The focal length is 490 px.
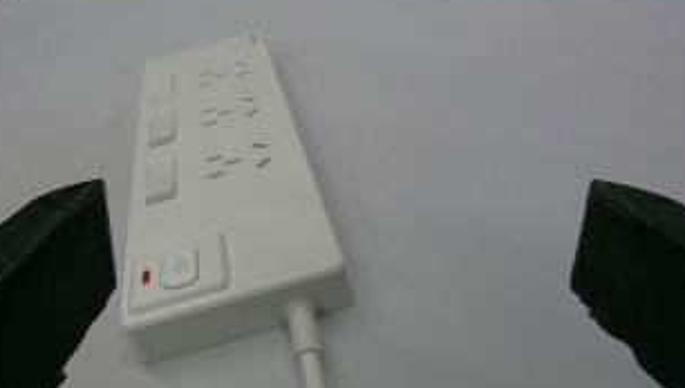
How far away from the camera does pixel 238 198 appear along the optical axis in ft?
0.691

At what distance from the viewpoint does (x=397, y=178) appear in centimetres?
24.4

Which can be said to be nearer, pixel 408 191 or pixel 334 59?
pixel 408 191

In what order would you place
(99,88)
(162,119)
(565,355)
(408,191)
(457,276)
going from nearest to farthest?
(565,355) → (457,276) → (408,191) → (162,119) → (99,88)

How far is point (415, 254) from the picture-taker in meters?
0.210

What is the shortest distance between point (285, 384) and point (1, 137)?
282 mm

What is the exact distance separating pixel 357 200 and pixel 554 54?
0.541 feet

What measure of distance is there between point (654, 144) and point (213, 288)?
0.211m

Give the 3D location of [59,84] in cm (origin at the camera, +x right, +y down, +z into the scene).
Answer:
(-22.7, -8.8, 36.6)

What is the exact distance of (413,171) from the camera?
0.808ft

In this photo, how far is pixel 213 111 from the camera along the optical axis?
0.262 metres

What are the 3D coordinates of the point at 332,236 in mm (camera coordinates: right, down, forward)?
(-4, 16, 190)

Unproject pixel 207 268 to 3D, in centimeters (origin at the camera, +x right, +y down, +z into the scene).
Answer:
(-5.2, 2.8, 18.3)

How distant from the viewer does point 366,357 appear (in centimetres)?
18.0

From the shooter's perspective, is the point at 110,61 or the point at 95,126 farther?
the point at 110,61

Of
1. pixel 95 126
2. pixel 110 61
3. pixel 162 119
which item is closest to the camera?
pixel 162 119

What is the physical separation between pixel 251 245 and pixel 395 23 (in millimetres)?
237

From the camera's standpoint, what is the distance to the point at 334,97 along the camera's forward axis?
0.302 metres

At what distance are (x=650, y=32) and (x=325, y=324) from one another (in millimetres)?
272

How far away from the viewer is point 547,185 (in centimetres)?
22.9

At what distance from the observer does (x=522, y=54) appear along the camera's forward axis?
1.012 ft

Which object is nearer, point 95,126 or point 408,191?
point 408,191

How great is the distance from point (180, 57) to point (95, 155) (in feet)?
0.284
